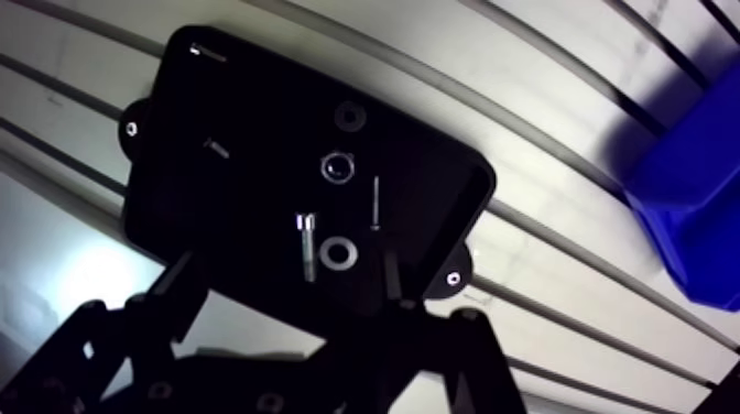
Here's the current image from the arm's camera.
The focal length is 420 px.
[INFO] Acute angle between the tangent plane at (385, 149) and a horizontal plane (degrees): 0°
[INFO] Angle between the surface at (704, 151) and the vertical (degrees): 1°
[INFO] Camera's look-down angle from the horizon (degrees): 68°
